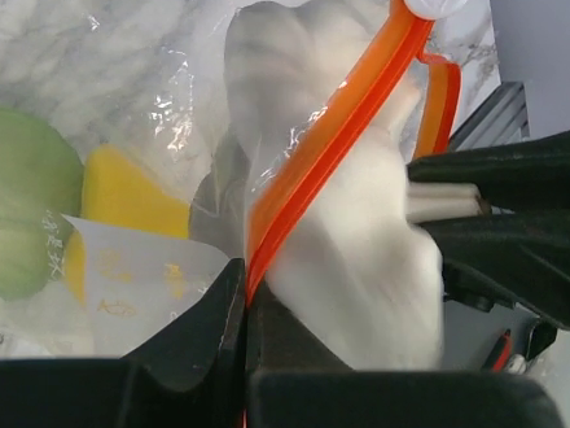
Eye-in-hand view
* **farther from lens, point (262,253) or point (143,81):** point (143,81)
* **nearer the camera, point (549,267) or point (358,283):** point (358,283)
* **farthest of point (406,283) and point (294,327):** point (406,283)
